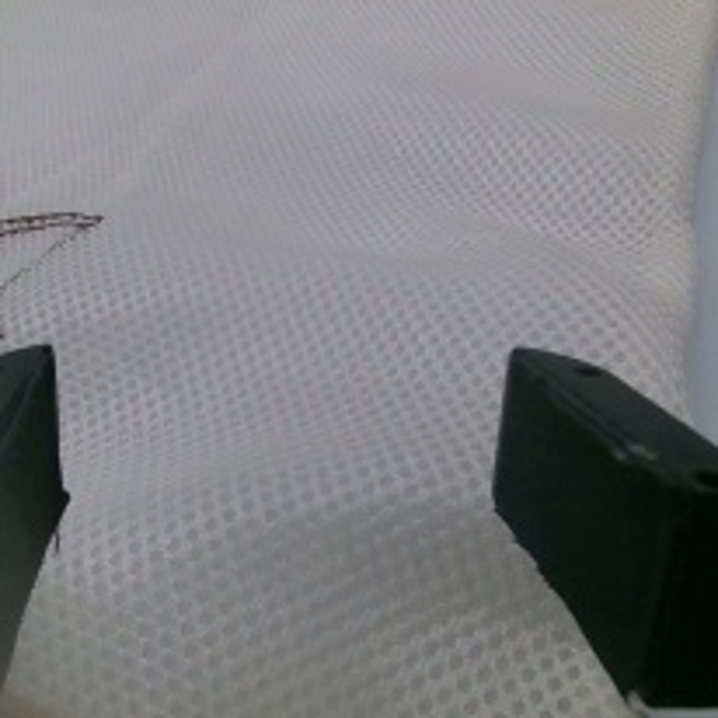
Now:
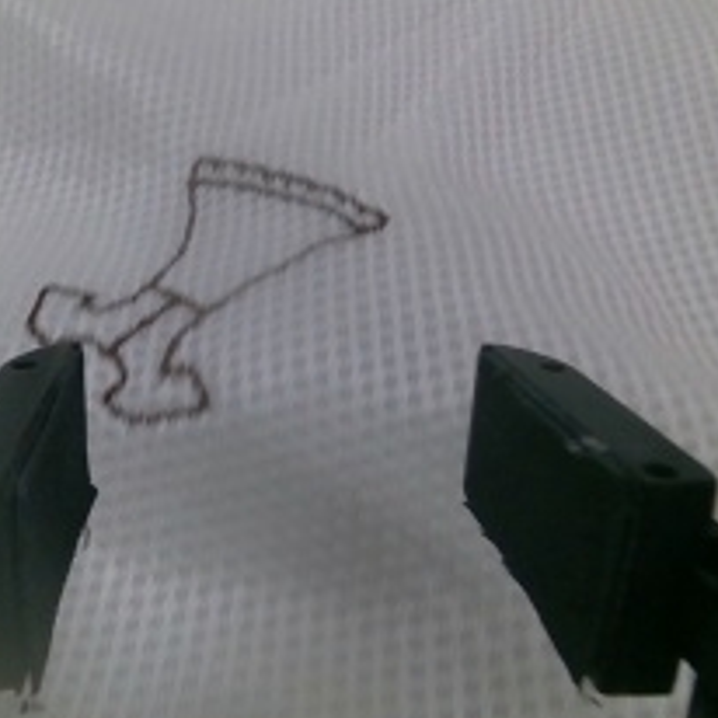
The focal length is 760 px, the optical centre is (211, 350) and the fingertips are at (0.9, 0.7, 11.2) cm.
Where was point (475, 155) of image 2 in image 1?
[168, 185]
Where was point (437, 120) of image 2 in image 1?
[142, 173]
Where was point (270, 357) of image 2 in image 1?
[38, 305]
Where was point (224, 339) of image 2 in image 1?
[6, 303]
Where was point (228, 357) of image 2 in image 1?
[10, 311]
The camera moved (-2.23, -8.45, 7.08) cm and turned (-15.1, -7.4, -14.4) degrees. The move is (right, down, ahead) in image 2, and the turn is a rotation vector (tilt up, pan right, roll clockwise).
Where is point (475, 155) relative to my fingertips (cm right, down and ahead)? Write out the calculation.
Same point in image 1: (168, 185)
Lens distortion: small
Corrected for the turn = (168, 185) rotated by (15.1, 7.4, 14.4) degrees = (340, -36)
Disparity in y = -36 - 155 = -191 px
Pixels from centre = -36 - 350 = -386 px
Depth = (focal length * move down - pixels from centre * move ahead) / disparity = (760 * (-8.45) - (-386) * 7.08) / (-191) = (-6422 - (-2732.88)) / (-191) = -3689.12 / (-191) = 19.3 cm
Right of the camera = (x - centre x) * depth / focal length = (475 - 211) * 19.3 / 760 = 6.7 cm
Down from the camera = (y - centre y) * depth / focal length = (155 - 350) * 19.3 / 760 = -5.0 cm
Offset = (right, down, depth) - fingertips = (6.7, -5.0, 19.3) - (0.9, 0.7, 11.2) = (5.8, -5.7, 8.1) cm
Between the fingers? no
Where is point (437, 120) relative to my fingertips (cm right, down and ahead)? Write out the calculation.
Same point in image 1: (142, 173)
Lens distortion: small
Corrected for the turn = (142, 173) rotated by (15.1, 7.4, 14.4) degrees = (316, -56)
Disparity in y = -56 - 120 = -176 px
Pixels from centre = -56 - 350 = -406 px
Depth = (focal length * move down - pixels from centre * move ahead) / disparity = (760 * (-8.45) - (-406) * 7.08) / (-176) = (-6422 - (-2874.48)) / (-176) = -3547.52 / (-176) = 20.2 cm
Right of the camera = (x - centre x) * depth / focal length = (437 - 211) * 20.2 / 760 = 6.0 cm
Down from the camera = (y - centre y) * depth / focal length = (120 - 350) * 20.2 / 760 = -6.1 cm
Offset = (right, down, depth) - fingertips = (6.0, -6.1, 20.2) - (0.9, 0.7, 11.2) = (5.1, -6.8, 9.0) cm
Between the fingers? no
